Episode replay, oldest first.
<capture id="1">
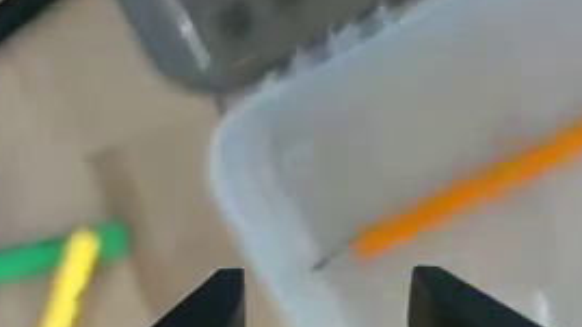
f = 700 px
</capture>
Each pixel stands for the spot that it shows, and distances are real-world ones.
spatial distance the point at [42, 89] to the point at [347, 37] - 96 millimeters.
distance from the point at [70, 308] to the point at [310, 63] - 104 millimeters.
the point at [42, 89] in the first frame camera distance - 221 millimeters.
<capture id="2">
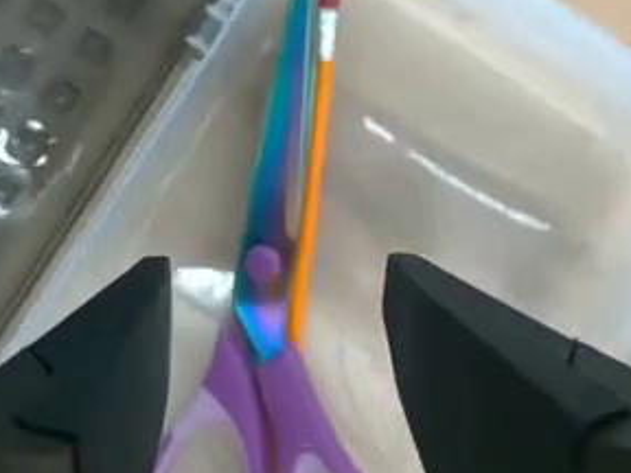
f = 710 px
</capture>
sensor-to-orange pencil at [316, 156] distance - 211 millimeters.
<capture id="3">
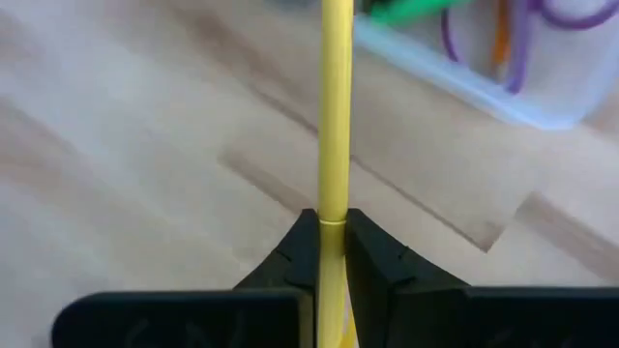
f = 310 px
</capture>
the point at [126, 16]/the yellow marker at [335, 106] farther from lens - The point at [126, 16].
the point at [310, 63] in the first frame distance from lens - 211 millimeters.
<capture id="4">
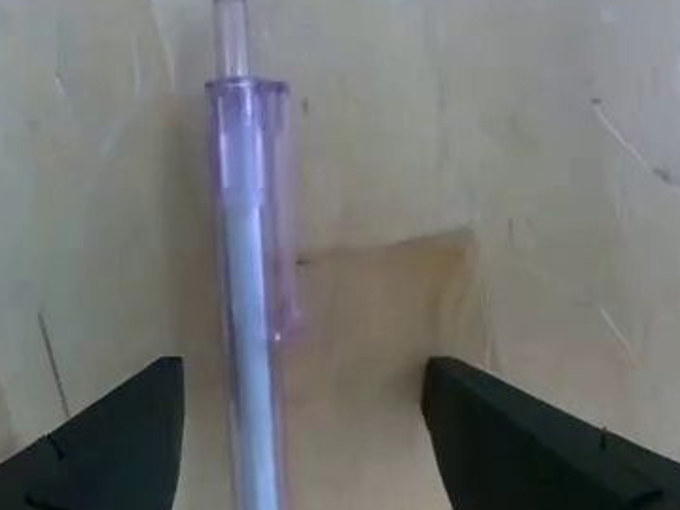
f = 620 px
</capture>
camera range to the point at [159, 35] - 99 millimeters.
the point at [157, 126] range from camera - 101 millimeters.
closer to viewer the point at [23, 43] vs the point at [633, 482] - The point at [633, 482].
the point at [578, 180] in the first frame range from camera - 203 millimeters.
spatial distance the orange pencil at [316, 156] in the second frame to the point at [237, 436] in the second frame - 90 millimeters.
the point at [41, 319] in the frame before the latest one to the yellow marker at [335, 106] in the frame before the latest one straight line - 209 millimeters.
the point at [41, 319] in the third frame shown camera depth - 178 millimeters.
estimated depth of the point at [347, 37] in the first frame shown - 210 millimeters.
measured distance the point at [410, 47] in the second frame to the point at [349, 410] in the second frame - 112 millimeters.
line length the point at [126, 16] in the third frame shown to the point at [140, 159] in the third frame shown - 79 millimeters.
